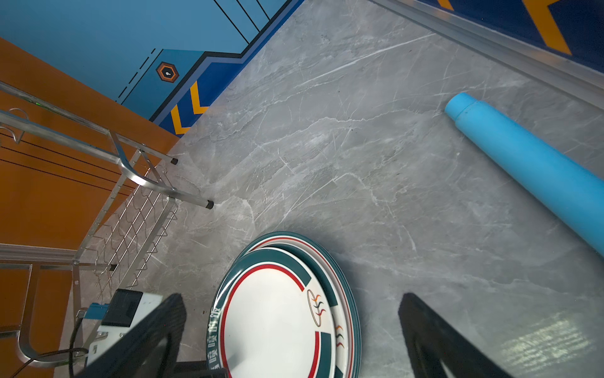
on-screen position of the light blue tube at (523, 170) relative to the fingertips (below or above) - above
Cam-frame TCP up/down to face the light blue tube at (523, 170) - up
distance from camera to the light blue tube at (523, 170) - 18 cm
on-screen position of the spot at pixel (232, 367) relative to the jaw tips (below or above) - below
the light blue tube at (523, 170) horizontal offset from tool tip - right 20 cm
